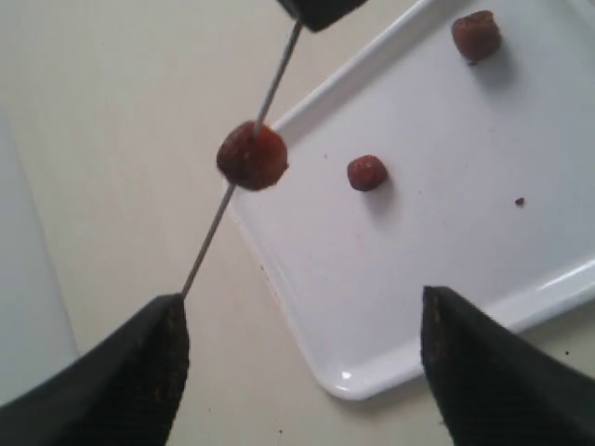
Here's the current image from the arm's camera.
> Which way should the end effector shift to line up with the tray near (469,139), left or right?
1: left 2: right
2
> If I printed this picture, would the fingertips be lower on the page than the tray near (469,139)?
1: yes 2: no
1
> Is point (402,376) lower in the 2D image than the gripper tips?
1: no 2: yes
2
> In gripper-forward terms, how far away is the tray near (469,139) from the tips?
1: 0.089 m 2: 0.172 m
2
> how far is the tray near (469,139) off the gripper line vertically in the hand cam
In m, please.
up: 0.010 m
